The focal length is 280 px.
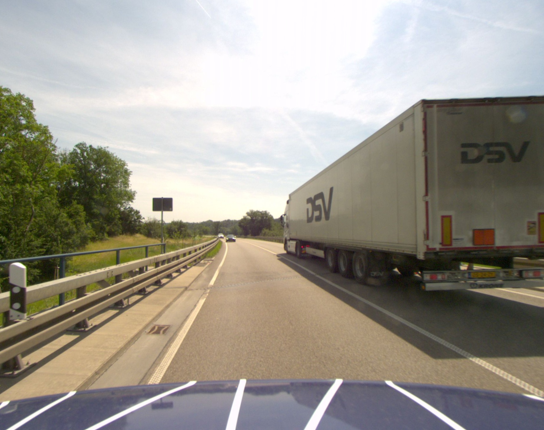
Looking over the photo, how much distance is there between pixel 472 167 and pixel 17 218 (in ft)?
121

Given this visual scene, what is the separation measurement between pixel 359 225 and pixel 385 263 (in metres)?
1.62

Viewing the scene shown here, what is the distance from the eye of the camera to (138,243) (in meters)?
58.4

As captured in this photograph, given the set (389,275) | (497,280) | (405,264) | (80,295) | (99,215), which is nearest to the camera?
(80,295)

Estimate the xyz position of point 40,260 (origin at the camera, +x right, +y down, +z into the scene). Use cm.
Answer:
(-2481, 483, 2765)

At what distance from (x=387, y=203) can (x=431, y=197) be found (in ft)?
4.88

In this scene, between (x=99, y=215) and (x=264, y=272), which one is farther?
(x=99, y=215)

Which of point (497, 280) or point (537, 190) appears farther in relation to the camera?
point (497, 280)

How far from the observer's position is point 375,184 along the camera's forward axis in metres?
7.21

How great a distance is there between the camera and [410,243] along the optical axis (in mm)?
5865

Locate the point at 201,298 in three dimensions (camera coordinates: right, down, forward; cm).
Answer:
(-193, 225, 732)

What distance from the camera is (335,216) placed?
1000 cm

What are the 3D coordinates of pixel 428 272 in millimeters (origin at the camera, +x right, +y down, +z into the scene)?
(3174, 1203, 6129)

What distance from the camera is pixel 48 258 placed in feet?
96.0

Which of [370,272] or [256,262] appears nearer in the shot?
[370,272]

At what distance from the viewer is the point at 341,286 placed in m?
8.62

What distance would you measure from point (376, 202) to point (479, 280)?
285 centimetres

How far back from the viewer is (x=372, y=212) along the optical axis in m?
7.42

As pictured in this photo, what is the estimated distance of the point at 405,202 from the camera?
601 cm

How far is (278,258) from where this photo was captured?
56.6 feet

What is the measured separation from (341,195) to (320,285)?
118 inches

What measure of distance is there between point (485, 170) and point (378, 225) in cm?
307

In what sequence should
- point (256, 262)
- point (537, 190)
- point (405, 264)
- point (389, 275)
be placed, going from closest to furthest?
point (537, 190) < point (405, 264) < point (389, 275) < point (256, 262)
